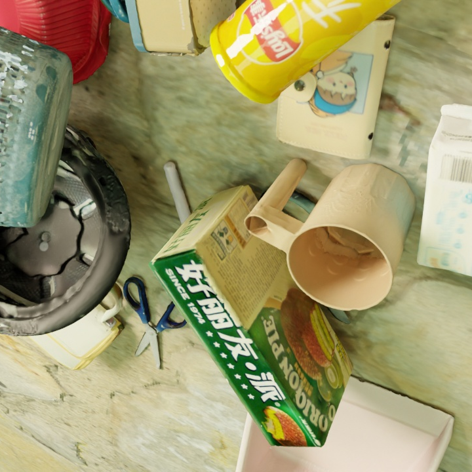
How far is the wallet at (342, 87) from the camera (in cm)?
48.3
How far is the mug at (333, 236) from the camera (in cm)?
50.6
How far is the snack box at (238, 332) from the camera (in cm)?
58.1
